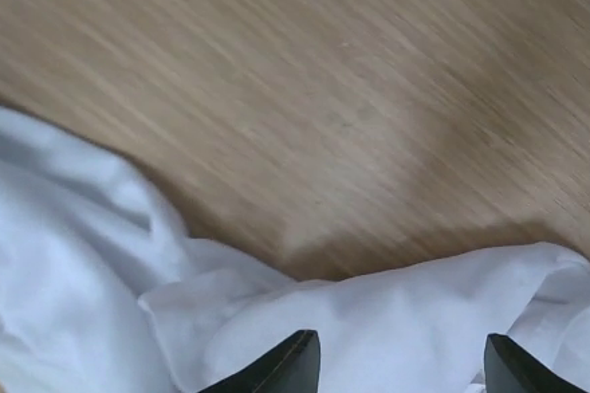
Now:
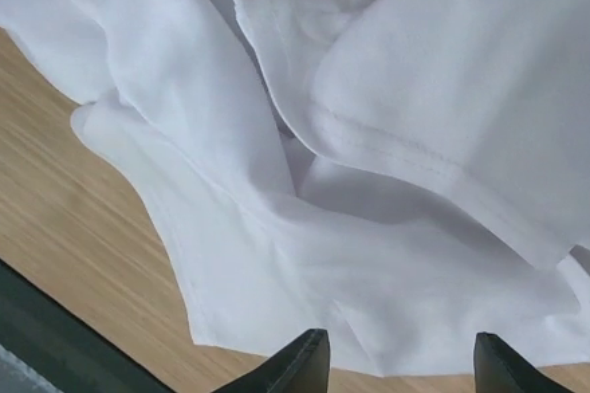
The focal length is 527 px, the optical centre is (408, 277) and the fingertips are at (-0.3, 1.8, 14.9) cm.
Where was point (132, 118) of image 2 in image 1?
[15, 349]
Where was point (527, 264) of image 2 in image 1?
out of view
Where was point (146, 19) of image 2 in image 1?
[46, 279]
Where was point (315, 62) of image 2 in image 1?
[207, 337]
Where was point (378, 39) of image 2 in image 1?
[259, 330]
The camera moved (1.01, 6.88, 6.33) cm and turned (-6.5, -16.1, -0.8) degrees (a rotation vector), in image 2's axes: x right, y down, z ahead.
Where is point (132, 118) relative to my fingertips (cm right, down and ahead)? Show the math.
Same point in image 1: (15, 349)
Lens distortion: small
Without the rotation = (15, 349) rotated by (6.5, 16.1, 0.8) degrees = (211, 279)
Disparity in y = 279 − 118 = 161 px
Pixels from centre = 279 − 277 = 2 px
Depth = (focal length × move down − pixels from centre × move ahead) ÷ disparity = (527 × 6.88 − 2 × 6.33) ÷ 161 = (3625.76 − 12.66) ÷ 161 = 3613.1 ÷ 161 = 22.4 cm
Right of the camera = (x − centre x) × depth ÷ focal length = (132 − 408) × 22.4 ÷ 527 = -11.7 cm
Down from the camera = (y − centre y) × depth ÷ focal length = (118 − 277) × 22.4 ÷ 527 = -6.8 cm
Offset = (right, down, depth) − fingertips = (-11.7, -6.8, 22.4) − (-0.3, 1.8, 14.9) = (-11.4, -8.6, 7.5) cm
Would the fingertips close on that exact spot? no
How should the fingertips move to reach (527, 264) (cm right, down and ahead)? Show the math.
Same point in image 1: out of view, so can't triangulate
Depth ≈ 21.4 cm
Right of the camera = (x − centre x) × depth ÷ focal length = (527 − 408) × 21.4 ÷ 527 = 4.8 cm
Down from the camera = (y − centre y) × depth ÷ focal length = (264 − 277) × 21.4 ÷ 527 = -0.5 cm
Offset = (right, down, depth) − fingertips = (4.8, -0.5, 21.4) − (-0.3, 1.8, 14.9) = (5.1, -2.3, 6.5) cm
Would the fingertips close on that exact spot? no
